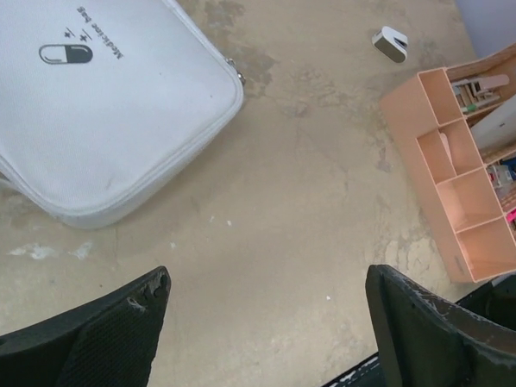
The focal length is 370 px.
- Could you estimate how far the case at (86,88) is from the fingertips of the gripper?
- 27.4 cm
